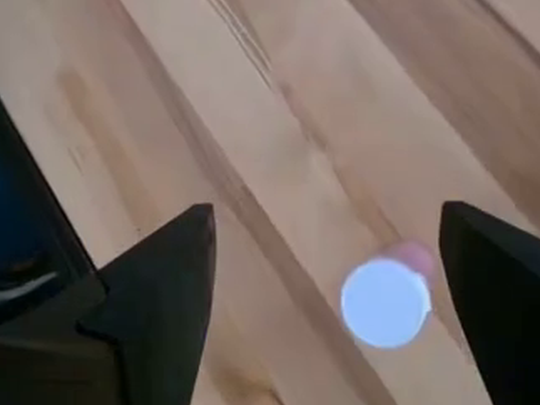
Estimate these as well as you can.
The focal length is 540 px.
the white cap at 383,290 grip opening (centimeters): 2.6
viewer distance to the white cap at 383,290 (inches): 6.6
